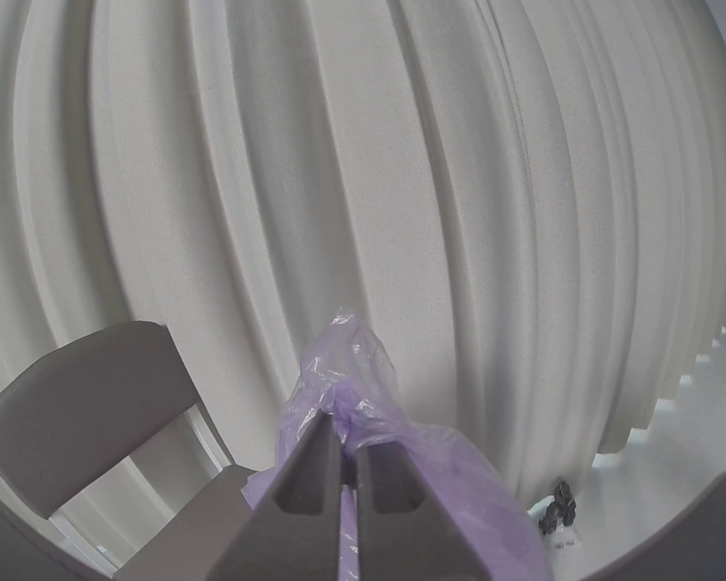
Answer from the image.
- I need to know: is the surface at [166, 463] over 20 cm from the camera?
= yep
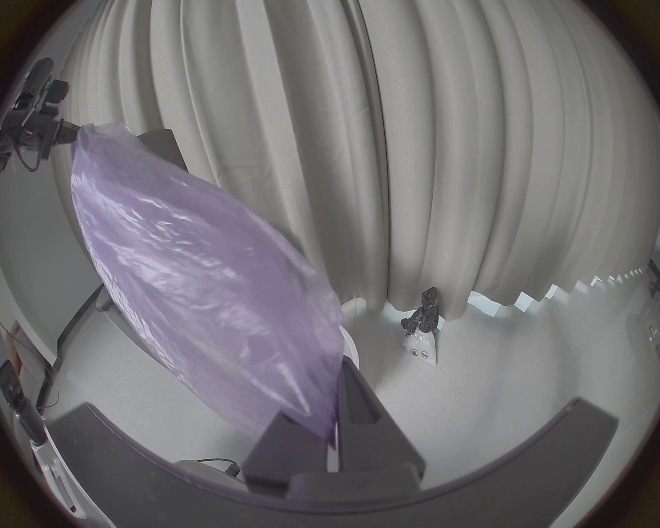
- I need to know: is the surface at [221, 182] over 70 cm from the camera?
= nope
